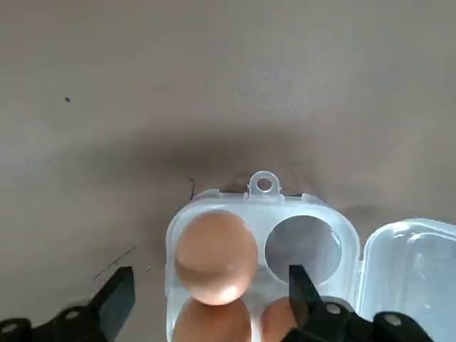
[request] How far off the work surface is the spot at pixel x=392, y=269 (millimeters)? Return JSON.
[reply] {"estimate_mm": 33}
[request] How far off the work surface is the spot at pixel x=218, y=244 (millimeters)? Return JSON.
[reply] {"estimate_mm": 44}
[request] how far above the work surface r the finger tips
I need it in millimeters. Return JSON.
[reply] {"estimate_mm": 24}
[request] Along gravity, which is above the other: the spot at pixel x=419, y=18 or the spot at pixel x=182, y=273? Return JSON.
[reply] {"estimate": "spot at pixel x=182, y=273"}
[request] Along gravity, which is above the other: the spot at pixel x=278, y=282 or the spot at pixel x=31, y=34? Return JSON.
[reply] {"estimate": "spot at pixel x=278, y=282"}
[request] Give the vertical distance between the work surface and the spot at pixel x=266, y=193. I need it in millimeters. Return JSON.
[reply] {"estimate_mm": 29}
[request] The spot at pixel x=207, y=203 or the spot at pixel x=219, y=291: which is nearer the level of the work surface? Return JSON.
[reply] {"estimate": "spot at pixel x=207, y=203"}
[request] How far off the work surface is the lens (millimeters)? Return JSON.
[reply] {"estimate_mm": 167}
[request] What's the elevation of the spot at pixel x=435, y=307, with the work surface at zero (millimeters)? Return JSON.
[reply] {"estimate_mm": 37}
